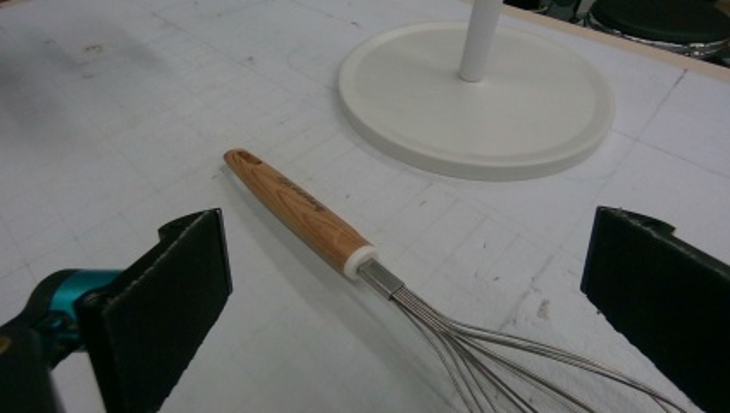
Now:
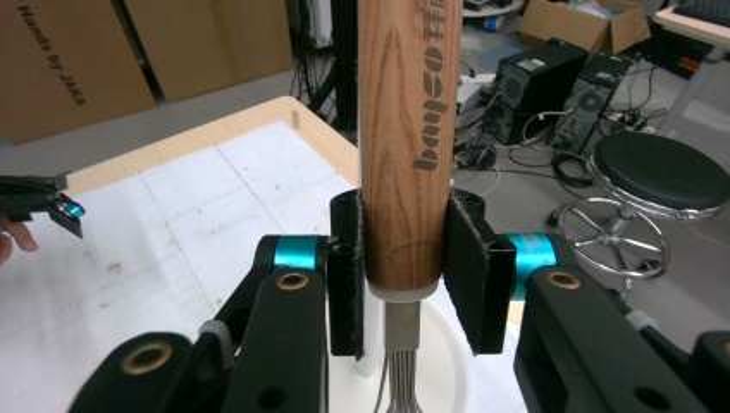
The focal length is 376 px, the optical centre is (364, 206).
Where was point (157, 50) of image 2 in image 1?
out of view
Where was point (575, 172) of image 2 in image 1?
hidden
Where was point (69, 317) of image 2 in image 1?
[40, 89]
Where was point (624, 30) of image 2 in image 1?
out of view
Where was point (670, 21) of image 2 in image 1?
out of view
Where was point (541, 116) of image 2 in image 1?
hidden
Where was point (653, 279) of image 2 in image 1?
hidden
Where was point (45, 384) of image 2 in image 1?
[22, 142]
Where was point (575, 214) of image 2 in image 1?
hidden
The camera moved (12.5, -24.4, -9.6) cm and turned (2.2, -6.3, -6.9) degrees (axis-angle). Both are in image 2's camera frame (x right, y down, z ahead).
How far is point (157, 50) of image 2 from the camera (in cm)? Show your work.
Same point in image 1: out of view, so can't triangulate
Depth by eye ≈ 176.9 cm
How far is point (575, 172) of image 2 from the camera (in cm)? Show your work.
Same point in image 1: hidden, so can't triangulate
Depth by eye ≈ 159.1 cm
